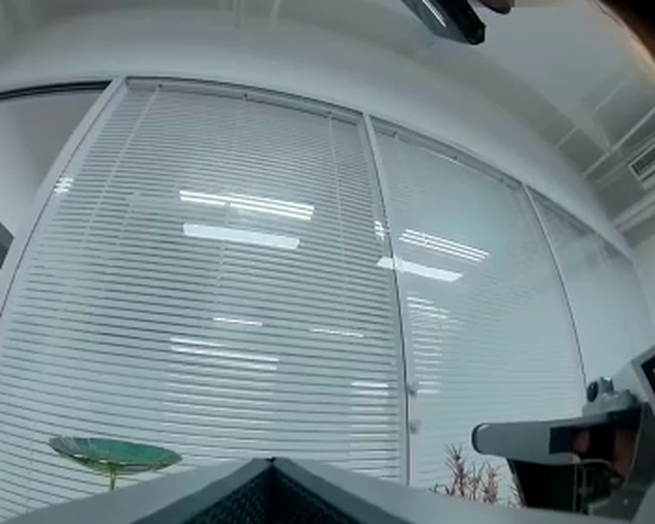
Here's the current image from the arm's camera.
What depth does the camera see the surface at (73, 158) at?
744 mm

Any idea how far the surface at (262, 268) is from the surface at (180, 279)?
232 mm

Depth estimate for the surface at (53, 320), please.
496 mm

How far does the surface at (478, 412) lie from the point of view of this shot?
806 mm

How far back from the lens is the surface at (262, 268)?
790 mm

